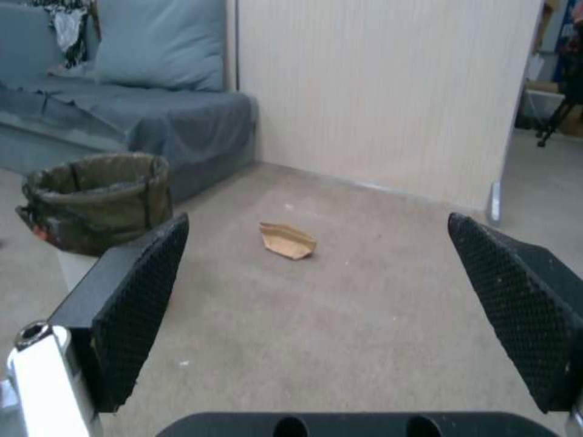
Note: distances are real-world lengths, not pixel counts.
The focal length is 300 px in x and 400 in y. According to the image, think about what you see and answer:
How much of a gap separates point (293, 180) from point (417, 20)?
29.80 inches

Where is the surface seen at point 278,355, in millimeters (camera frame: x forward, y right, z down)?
(608, -29, 209)

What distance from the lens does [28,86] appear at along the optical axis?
47.23 inches

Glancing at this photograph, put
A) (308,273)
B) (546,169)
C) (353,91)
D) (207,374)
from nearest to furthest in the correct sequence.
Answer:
(207,374)
(308,273)
(353,91)
(546,169)

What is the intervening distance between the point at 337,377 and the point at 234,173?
110.4cm

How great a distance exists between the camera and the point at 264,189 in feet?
4.492

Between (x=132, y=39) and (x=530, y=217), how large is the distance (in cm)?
198.3

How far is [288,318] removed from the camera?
701 mm

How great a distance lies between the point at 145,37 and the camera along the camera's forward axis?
1.468 metres

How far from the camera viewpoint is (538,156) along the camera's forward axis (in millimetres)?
2406

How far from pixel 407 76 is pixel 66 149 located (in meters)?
1.427

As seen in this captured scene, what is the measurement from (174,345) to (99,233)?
22.0 centimetres

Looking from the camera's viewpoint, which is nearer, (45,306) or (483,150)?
(45,306)

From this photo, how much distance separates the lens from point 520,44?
1119 mm

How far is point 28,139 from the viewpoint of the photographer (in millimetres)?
1230

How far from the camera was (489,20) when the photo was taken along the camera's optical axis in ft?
3.728

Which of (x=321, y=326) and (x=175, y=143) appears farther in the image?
(x=175, y=143)

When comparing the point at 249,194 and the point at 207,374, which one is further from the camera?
the point at 249,194

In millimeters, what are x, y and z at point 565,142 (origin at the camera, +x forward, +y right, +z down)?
(3109, 2894, -626)

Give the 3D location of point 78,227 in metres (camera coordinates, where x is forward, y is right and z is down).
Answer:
(0.514, -0.375, 0.009)

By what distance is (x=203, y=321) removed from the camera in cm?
66.9

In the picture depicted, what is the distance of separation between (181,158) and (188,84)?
21.37 inches

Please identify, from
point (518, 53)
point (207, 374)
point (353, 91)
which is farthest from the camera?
point (353, 91)
